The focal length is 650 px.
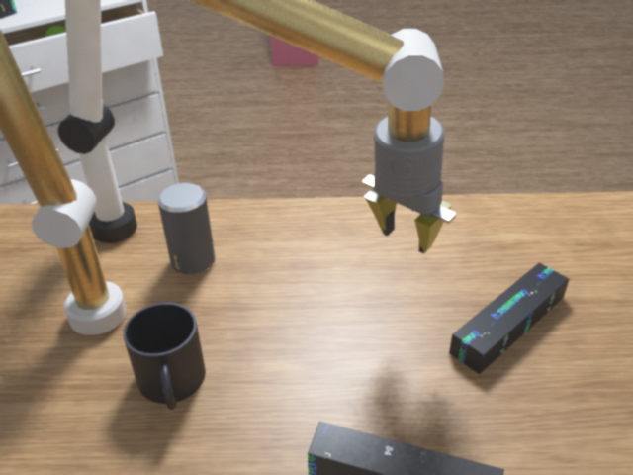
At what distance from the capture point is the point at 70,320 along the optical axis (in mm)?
848

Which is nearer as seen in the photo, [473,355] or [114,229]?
[473,355]

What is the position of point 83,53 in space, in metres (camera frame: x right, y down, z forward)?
(-0.293, -0.231, 0.818)

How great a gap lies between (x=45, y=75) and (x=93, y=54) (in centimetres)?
101.6

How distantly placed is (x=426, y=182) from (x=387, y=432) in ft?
0.940

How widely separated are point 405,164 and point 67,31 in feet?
1.511

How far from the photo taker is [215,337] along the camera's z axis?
85.2 centimetres

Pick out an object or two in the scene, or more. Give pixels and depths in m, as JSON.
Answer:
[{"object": "can", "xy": [187, 228], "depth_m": 0.889}, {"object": "box", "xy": [507, 318], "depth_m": 0.822}, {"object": "mug", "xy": [173, 365], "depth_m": 0.735}]

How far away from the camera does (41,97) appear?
6.027ft

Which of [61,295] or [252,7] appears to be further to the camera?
[61,295]

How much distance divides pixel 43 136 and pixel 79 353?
29.1 centimetres

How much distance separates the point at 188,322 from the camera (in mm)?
787

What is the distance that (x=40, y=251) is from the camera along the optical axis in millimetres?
993

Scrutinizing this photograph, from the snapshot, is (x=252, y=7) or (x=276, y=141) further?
(x=276, y=141)

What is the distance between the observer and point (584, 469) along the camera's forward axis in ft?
2.291

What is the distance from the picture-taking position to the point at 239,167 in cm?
249.4

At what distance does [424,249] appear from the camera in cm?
76.4

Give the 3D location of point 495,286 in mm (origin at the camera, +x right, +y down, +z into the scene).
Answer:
(253, 69, 920)
